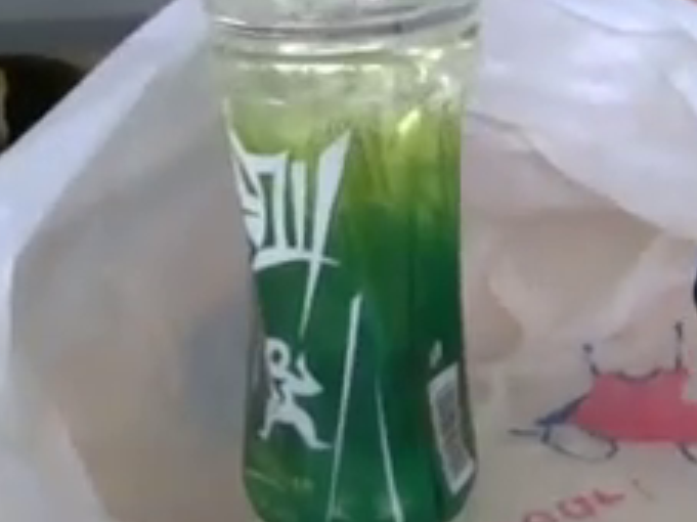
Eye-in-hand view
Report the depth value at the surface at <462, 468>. 30.3 centimeters
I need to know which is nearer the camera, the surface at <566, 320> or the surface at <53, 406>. the surface at <53, 406>
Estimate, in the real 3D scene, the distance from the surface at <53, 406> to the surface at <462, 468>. 12.1 centimeters
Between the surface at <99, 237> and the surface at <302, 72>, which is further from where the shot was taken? the surface at <99, 237>
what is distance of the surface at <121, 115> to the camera 25.9 centimeters
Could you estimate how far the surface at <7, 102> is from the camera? 73.0 centimeters
